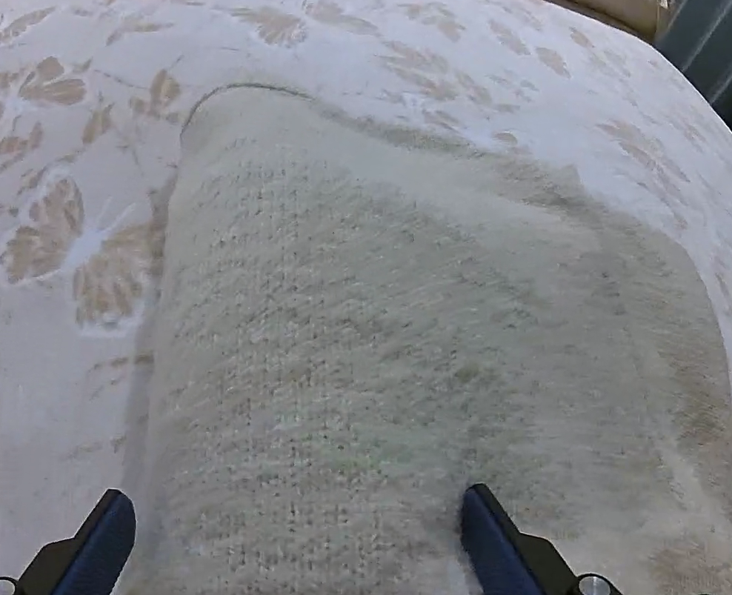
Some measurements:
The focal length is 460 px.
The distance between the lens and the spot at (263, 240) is 12cm.
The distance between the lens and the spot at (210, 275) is 12cm.
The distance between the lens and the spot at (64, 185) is 21cm.
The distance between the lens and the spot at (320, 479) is 9cm.
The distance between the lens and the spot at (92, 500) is 13cm.
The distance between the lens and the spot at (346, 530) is 9cm.
